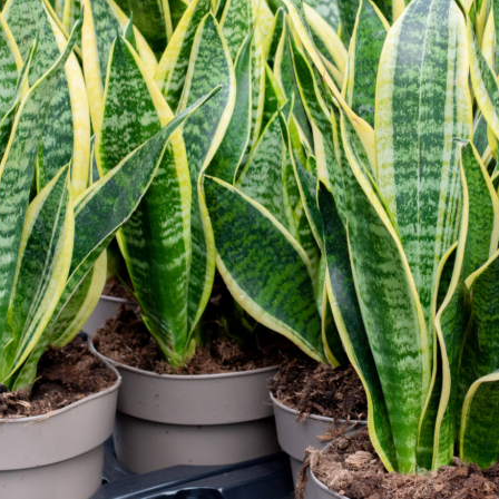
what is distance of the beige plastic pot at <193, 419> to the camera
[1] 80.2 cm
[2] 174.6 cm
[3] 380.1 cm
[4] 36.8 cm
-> 1
